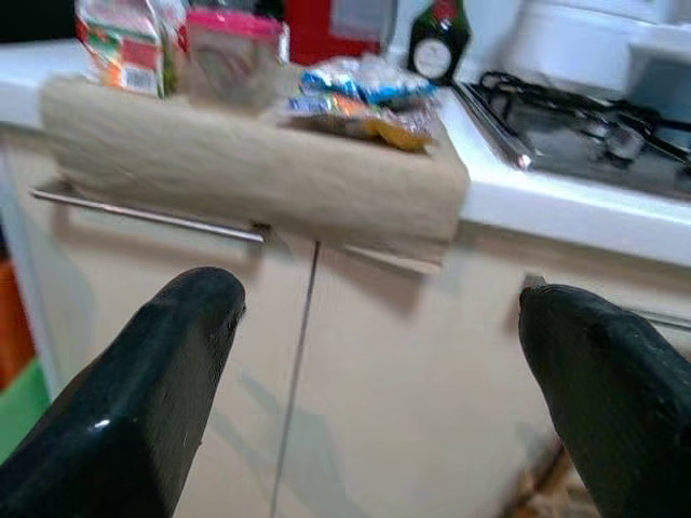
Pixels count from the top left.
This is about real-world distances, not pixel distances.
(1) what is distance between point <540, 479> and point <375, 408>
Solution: 216 millimeters
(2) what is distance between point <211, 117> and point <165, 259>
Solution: 158 millimeters
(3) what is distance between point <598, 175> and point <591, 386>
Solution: 350 millimeters
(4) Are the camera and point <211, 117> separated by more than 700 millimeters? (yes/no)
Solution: No
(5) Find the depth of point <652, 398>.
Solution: 61 millimeters
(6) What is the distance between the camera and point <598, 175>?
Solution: 367 millimeters
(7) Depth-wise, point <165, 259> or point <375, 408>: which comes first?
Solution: Point <165, 259>
